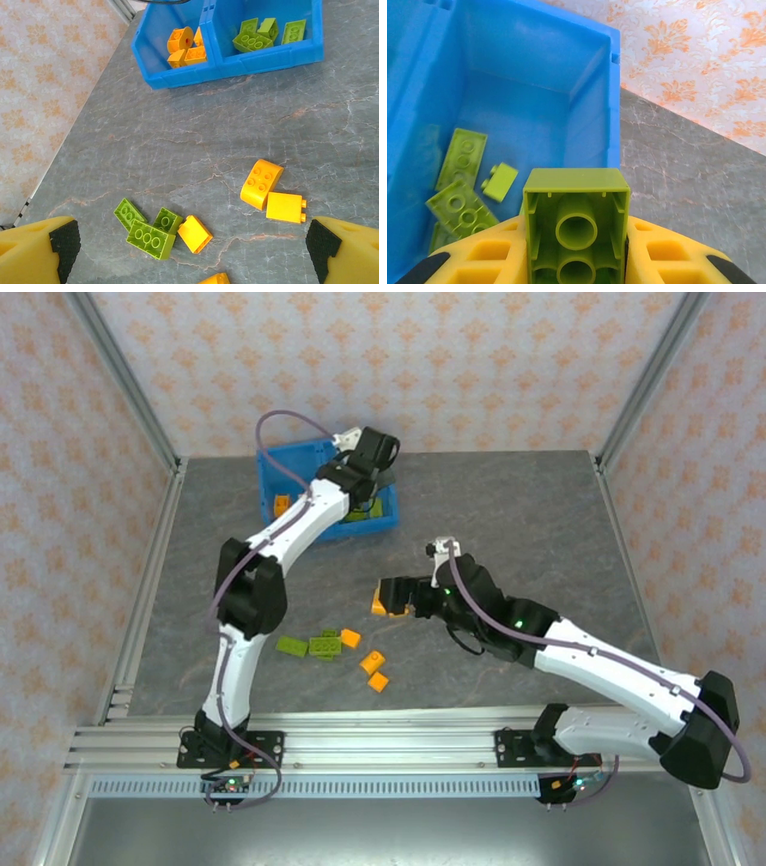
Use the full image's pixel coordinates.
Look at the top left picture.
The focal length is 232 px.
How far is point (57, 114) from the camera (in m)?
0.656
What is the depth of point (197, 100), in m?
0.437
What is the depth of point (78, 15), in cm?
66.3
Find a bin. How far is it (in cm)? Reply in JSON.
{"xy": [237, 63], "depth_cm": 36.1}
